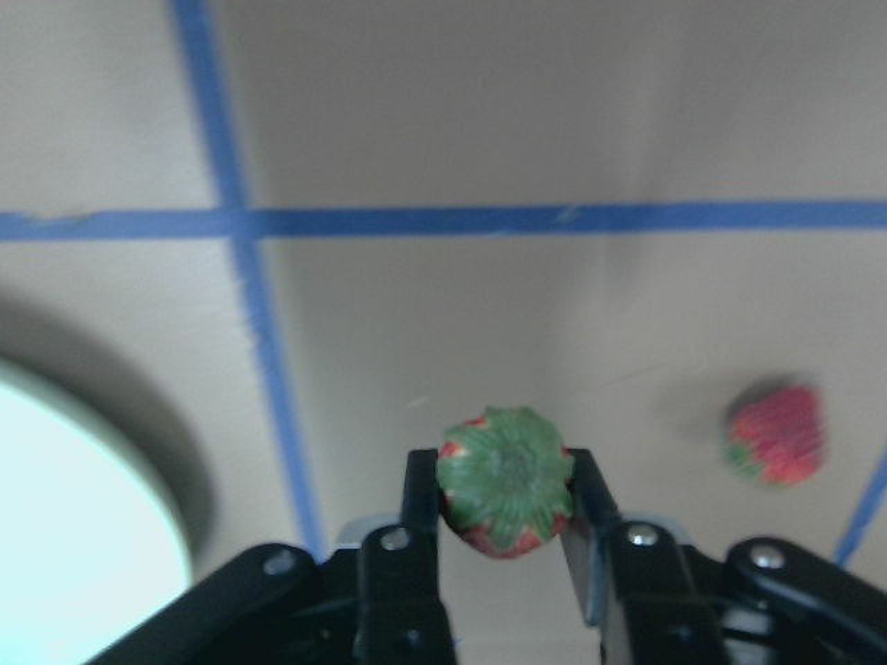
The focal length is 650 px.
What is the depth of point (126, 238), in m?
0.195
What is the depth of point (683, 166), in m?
0.190
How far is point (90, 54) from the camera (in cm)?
16.6
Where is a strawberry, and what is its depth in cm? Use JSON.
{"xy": [503, 460], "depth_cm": 13.2}
